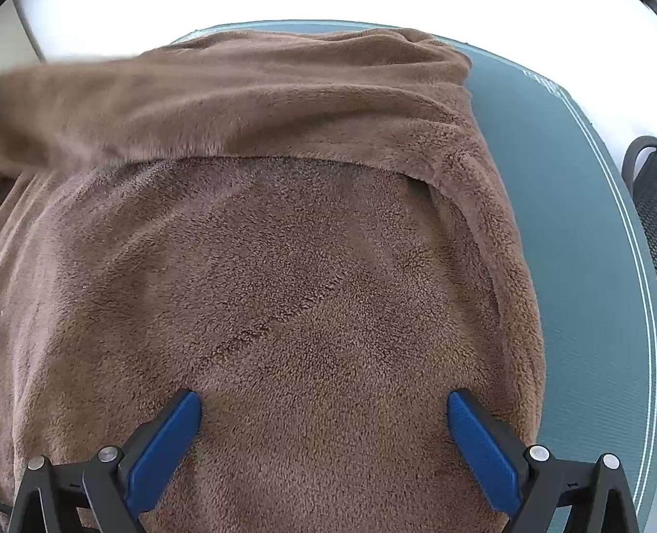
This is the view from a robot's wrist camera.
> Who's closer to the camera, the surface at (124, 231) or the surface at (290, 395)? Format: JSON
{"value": "surface at (290, 395)"}
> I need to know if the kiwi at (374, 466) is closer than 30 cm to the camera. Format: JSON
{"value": null}
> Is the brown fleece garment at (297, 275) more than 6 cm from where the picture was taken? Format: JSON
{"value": true}
